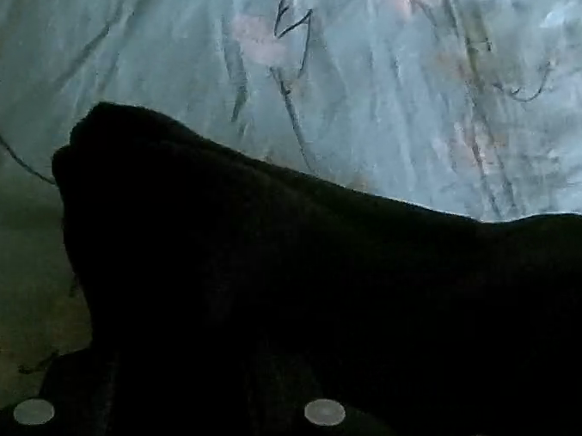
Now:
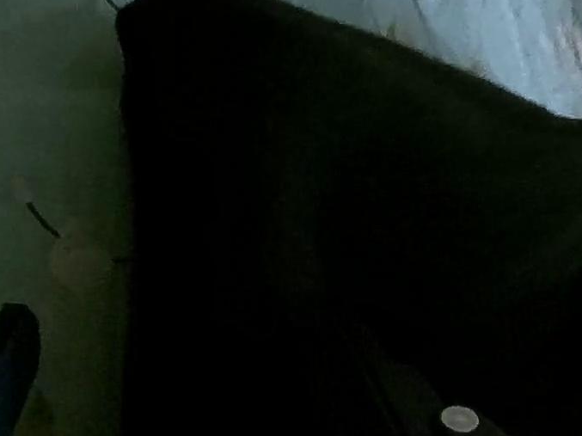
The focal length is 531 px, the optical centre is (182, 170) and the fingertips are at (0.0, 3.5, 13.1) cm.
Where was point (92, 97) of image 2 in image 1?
[1, 239]
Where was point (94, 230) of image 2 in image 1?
[3, 346]
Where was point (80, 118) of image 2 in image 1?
out of view
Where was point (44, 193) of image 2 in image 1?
out of view
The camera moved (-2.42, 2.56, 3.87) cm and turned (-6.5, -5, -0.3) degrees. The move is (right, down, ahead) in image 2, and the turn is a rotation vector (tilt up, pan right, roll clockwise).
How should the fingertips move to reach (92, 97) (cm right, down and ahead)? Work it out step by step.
Match in image 1: (1, 239)
Lens distortion: small
Without the rotation = (1, 239) rotated by (6.5, 5, 0.3) degrees = (52, 177)
Parallax in y = 177 − 97 = 80 px
Pixels from centre = 177 − 170 = 7 px
Depth = (focal length × move down − pixels from centre × move ahead) ÷ parallax = (531 × 2.56 − 7 × 3.87) ÷ 80 = (1359.36 − 27.09) ÷ 80 = 1332.27 ÷ 80 = 16.7 cm
Right of the camera = (x − centre x) × depth ÷ focal length = (92 − 182) × 16.7 ÷ 531 = -2.8 cm
Down from the camera = (y − centre y) × depth ÷ focal length = (97 − 170) × 16.7 ÷ 531 = -2.3 cm
From the fingertips = (right, down, depth) − fingertips = (-2.8, -2.3, 16.7) − (0.0, 3.5, 13.1) = (-2.8, -5.8, 3.6) cm
Would closing now pinch that exact spot? no
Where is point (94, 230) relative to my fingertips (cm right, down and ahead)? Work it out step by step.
Match in image 1: (3, 346)
Lens distortion: too large to triangulate
Depth by eye ≈ 14.9 cm
Right of the camera = (x − centre x) × depth ÷ focal length = (94 − 182) × 14.9 ÷ 531 = -2.5 cm
Down from the camera = (y − centre y) × depth ÷ focal length = (230 − 170) × 14.9 ÷ 531 = 1.7 cm
From the fingertips = (right, down, depth) − fingertips = (-2.5, 1.7, 14.9) − (0.0, 3.5, 13.1) = (-2.5, -1.8, 1.8) cm
Would closing now pinch that exact spot? no
